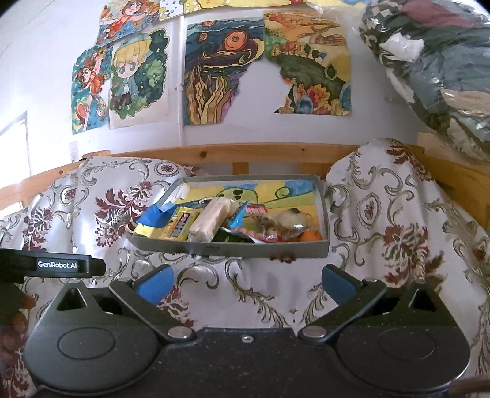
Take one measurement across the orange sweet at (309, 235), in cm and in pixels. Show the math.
True span ≈ 3.0 cm
Opposite edges: (301, 236), (320, 234)
Span in the image = √((320 − 301)² + (236 − 234)²) = 19 px
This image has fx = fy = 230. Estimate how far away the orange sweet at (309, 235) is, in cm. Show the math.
Depth = focal length × true span / span in the image = 230 × 3.0 / 19 = 36.3 cm
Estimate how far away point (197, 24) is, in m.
0.558
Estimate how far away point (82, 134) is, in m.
0.736
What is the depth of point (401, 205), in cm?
31.9
